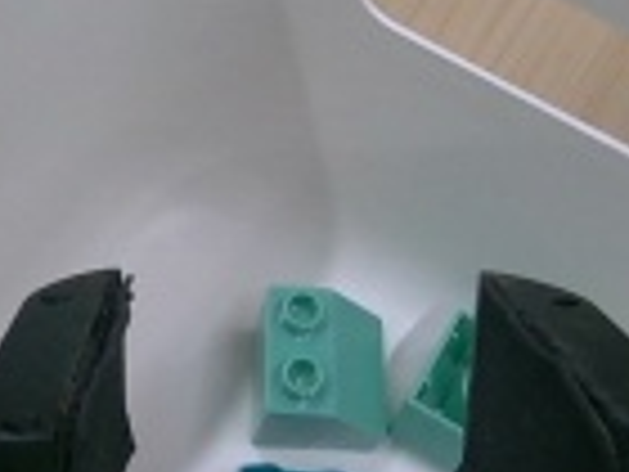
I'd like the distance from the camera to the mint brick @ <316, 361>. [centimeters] 22.1 cm
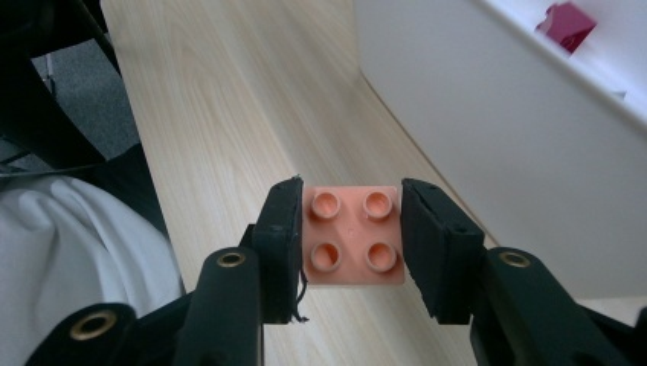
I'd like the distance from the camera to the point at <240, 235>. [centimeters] 24.8 cm
